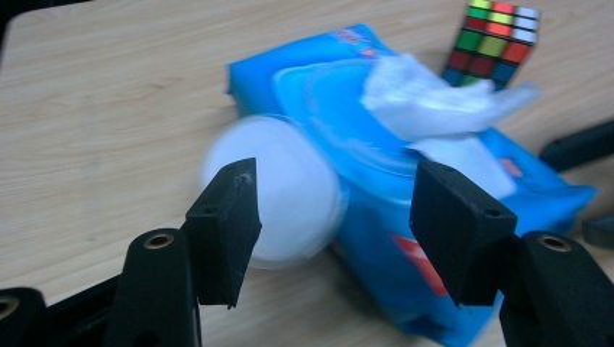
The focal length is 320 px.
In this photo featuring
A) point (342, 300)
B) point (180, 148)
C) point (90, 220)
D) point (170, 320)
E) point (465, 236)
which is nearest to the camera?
point (170, 320)

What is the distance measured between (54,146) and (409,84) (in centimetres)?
27.1

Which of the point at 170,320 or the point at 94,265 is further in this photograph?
the point at 94,265

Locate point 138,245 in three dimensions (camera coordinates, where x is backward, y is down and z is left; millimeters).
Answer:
(-66, 15, 36)

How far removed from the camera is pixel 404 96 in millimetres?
166

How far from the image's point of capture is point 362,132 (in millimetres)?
166

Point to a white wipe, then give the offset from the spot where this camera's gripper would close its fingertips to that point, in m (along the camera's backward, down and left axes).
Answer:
[435,101], offset (-0.047, -0.044, -0.056)

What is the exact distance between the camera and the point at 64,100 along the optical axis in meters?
0.281

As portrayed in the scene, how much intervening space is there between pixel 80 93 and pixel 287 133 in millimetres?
241

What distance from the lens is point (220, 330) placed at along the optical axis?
0.172 meters

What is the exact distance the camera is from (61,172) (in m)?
0.235

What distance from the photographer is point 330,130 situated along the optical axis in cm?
16.6

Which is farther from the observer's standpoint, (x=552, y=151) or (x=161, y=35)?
(x=161, y=35)

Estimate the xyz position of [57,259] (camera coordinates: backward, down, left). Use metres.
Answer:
(-0.196, 0.054, 0.157)

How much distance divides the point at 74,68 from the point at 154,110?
113 mm

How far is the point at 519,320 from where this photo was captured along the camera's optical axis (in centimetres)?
6.4

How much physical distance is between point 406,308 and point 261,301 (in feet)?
0.272

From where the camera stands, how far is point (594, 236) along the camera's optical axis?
0.191m
